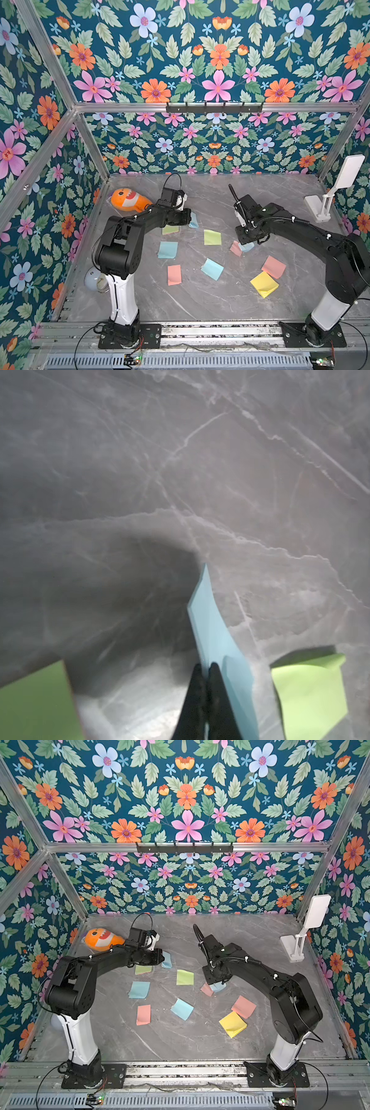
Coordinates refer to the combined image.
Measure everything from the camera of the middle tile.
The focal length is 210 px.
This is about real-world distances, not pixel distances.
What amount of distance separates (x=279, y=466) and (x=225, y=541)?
0.078 meters

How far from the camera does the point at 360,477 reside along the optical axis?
19.7cm

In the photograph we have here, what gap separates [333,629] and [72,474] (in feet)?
0.720

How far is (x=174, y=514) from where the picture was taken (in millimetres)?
127

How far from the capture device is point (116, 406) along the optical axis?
4.76 inches

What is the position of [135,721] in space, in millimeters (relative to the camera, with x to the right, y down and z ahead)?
(-25, 82, 112)

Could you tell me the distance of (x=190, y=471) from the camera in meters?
0.133

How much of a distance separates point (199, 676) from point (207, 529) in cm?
8.1

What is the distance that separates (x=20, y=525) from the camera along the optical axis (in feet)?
0.340

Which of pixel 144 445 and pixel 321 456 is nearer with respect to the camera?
pixel 144 445

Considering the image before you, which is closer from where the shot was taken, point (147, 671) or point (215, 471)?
point (147, 671)

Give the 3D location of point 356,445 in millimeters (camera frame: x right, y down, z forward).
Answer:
(181, -108, 197)

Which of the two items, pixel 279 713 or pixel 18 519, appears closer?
pixel 18 519

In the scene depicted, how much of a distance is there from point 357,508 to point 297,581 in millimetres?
112

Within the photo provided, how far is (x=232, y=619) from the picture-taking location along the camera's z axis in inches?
5.33

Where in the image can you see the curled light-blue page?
(212, 626)

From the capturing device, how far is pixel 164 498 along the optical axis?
126mm

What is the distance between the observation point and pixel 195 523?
131mm
